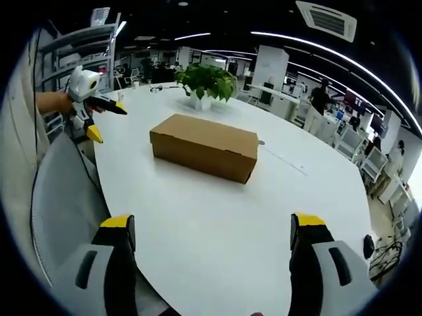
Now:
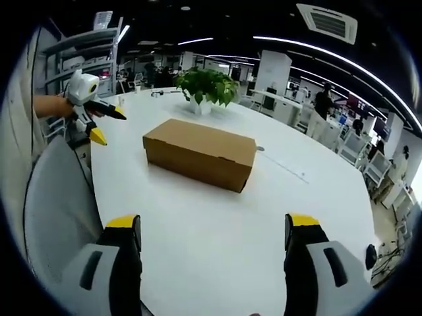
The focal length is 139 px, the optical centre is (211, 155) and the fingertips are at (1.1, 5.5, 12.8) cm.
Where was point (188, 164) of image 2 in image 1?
[195, 157]
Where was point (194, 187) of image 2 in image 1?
[201, 179]
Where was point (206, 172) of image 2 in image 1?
[213, 165]
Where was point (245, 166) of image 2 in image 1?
[251, 158]
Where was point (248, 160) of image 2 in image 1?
[253, 154]
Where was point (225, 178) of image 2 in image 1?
[230, 170]
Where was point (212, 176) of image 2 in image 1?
[218, 168]
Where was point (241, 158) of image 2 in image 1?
[245, 151]
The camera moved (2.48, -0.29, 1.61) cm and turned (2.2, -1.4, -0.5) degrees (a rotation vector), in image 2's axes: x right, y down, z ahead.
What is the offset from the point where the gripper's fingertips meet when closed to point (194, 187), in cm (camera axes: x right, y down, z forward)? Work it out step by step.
Same point in image 1: (201, 179)
Lens distortion: small
With the camera's turn undone = (201, 179) rotated by (-2.2, 1.4, 0.5) degrees = (204, 184)
Parallax in x = 204 - 194 = 10 px
Pixels from centre = 204 - 211 = -7 px
Depth = (focal length * move right - pixels from centre * move ahead) / parallax = (139 * 2.48 - (-7) * 1.61) / 10 = (344.72 - (-11.27)) / 10 = 355.99 / 10 = 35.6 cm
Right of the camera = (x - centre x) * depth / focal length = (194 - 211) * 35.6 / 139 = -4.4 cm
Down from the camera = (y - centre y) * depth / focal length = (187 - 155) * 35.6 / 139 = 8.2 cm
Offset = (right, down, depth) - fingertips = (-4.4, 8.2, 35.6) - (1.1, 5.5, 12.8) = (-5.5, 2.7, 22.8) cm
Would closing now pinch that exact spot? no
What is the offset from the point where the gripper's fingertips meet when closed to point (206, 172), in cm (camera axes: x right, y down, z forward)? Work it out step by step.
Same point in image 1: (213, 165)
Lens distortion: small
With the camera's turn undone = (213, 165) rotated by (-2.2, 1.4, 0.5) degrees = (216, 170)
Parallax in x = 216 - 206 = 10 px
Pixels from centre = 216 - 211 = 5 px
Depth = (focal length * move right - pixels from centre * move ahead) / parallax = (139 * 2.48 - 5 * 1.61) / 10 = (344.72 - 8.05) / 10 = 336.67 / 10 = 33.7 cm
Right of the camera = (x - centre x) * depth / focal length = (206 - 211) * 33.7 / 139 = -1.2 cm
Down from the camera = (y - centre y) * depth / focal length = (172 - 155) * 33.7 / 139 = 4.1 cm
Offset = (right, down, depth) - fingertips = (-1.2, 4.1, 33.7) - (1.1, 5.5, 12.8) = (-2.3, -1.4, 20.9) cm
Would closing now pinch that exact spot? no
